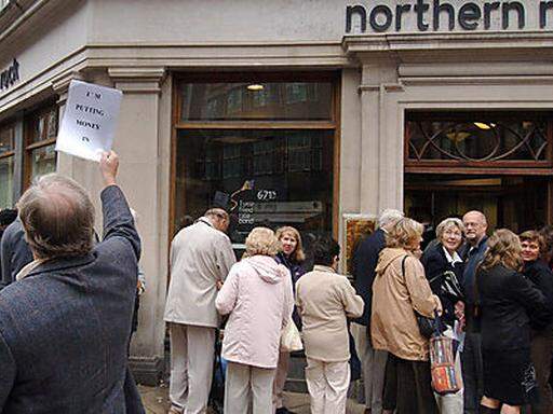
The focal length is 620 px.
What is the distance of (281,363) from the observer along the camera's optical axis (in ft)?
19.0

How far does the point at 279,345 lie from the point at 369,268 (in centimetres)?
125

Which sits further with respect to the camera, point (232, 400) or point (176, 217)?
point (176, 217)

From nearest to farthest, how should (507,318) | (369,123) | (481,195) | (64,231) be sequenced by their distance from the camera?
(64,231) < (507,318) < (369,123) < (481,195)

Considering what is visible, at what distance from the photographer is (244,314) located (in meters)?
5.09

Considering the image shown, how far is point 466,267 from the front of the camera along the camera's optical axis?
5577mm

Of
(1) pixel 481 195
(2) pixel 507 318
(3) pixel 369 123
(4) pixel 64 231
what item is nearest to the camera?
(4) pixel 64 231

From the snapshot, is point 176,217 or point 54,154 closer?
point 176,217

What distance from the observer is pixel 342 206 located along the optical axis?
23.2ft

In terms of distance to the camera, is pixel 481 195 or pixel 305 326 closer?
pixel 305 326

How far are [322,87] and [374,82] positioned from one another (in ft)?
2.48

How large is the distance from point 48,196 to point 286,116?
18.9ft

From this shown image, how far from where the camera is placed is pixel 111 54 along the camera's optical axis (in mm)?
7441

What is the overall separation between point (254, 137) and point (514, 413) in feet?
14.0

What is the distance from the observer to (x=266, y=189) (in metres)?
7.57

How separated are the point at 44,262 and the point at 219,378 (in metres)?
4.28

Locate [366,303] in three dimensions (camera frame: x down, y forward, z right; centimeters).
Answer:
(93, 589, 87)

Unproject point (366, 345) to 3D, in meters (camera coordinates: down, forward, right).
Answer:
(1.39, 6.15, 0.90)

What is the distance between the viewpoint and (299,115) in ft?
24.4

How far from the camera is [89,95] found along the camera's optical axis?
9.62ft

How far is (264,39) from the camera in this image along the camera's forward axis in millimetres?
7213

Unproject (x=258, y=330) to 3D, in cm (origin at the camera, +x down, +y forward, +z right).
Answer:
(102, 507, -15)

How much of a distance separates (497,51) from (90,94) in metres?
5.13
